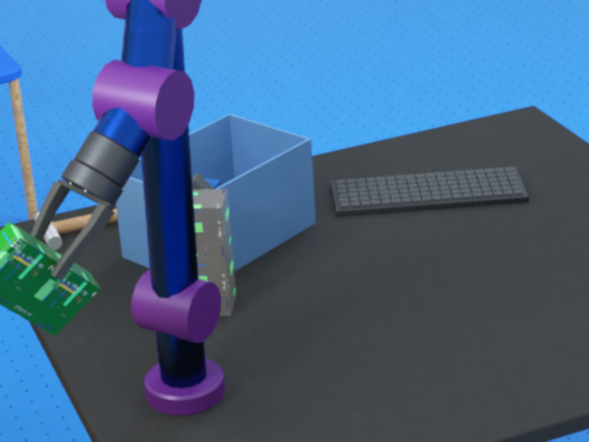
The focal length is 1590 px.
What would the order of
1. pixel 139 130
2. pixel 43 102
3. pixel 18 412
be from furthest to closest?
pixel 43 102 → pixel 18 412 → pixel 139 130

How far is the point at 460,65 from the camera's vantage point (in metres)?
5.280

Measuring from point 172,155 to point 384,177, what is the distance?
0.876 m

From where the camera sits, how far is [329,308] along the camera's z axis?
2.648 meters

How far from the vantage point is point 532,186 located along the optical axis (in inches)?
118.27

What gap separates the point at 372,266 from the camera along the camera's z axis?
9.071 feet

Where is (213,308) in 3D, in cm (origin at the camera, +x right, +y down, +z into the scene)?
(-12.1, 13.1, 236.4)

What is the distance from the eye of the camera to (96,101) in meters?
2.074

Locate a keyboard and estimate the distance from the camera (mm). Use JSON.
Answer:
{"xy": [428, 191], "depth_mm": 2970}

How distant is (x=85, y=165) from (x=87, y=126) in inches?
118.00

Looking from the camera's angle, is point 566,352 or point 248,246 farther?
point 248,246

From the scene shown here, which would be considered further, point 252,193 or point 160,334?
point 252,193

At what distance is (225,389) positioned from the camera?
244.8cm

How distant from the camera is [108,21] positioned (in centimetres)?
584.2

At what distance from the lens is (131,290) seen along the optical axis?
8.979ft

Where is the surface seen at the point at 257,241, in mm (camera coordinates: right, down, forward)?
(-66, 37, 2804)

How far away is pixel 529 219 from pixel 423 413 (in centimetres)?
64.4

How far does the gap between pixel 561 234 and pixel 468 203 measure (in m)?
0.196
